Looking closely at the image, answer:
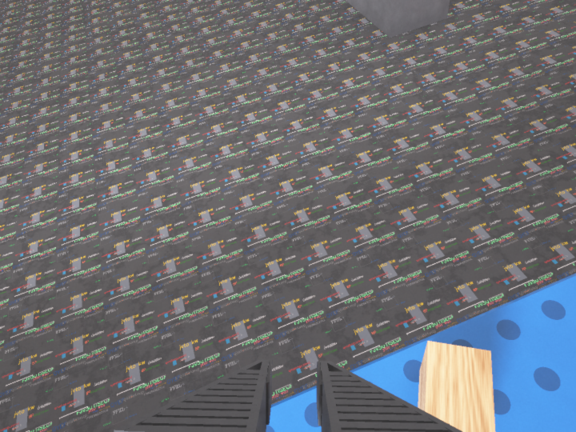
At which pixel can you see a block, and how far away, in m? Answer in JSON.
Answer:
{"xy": [458, 386], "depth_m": 0.185}

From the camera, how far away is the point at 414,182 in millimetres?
1409

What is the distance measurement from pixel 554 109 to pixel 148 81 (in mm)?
1808

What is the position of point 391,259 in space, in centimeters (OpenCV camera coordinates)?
(30.8, 13.0, 123.3)

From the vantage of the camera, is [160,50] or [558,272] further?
[160,50]

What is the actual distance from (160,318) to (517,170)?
1.233m

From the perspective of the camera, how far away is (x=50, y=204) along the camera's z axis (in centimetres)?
161.9

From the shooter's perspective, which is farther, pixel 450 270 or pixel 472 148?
pixel 472 148

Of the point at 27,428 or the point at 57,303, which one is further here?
the point at 57,303

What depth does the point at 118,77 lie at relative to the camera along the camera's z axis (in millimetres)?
2174

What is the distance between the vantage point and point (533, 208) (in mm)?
1272

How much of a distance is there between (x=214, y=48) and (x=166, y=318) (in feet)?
5.103

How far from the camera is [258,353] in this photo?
3.650ft

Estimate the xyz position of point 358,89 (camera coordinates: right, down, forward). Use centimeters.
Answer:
(30.3, -54.9, 179.2)

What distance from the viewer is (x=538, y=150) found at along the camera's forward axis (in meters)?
1.416

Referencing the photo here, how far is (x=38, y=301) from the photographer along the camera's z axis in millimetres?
1331

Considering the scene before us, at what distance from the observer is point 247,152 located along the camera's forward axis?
64.49 inches

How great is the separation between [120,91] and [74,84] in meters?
0.320
